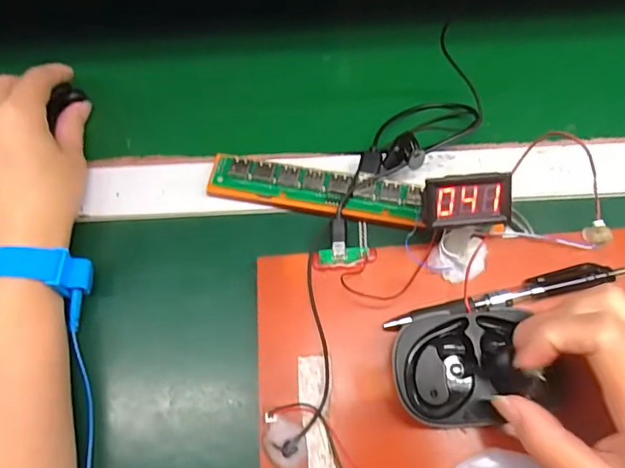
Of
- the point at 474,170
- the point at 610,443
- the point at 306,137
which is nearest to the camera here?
the point at 610,443

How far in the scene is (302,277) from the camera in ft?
1.01

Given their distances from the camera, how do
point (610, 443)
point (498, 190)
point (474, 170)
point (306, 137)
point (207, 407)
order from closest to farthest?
point (610, 443) → point (498, 190) → point (207, 407) → point (474, 170) → point (306, 137)

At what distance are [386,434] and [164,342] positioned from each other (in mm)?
148

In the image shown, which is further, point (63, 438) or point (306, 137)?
point (306, 137)

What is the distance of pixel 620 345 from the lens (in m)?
0.19

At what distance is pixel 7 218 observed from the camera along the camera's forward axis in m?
0.30

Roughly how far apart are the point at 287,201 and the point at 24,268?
0.16 meters

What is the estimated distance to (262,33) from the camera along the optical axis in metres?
0.56

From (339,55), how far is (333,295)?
0.38 metres

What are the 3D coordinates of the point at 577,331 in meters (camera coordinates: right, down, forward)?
(0.110, 0.041, 0.198)

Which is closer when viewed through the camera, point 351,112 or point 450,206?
point 450,206

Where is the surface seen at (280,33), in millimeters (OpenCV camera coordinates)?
(-36, -231, 566)

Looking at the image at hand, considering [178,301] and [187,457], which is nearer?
[187,457]

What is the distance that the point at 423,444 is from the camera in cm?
27.3

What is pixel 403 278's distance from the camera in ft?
0.98

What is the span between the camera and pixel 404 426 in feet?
0.91

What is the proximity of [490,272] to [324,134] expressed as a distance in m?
0.34

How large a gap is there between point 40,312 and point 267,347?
13.3 centimetres

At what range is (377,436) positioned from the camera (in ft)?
0.91

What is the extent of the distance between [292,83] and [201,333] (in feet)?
1.17

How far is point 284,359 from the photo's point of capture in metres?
0.29

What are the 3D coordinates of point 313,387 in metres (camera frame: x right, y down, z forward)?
(0.001, 0.089, 0.285)
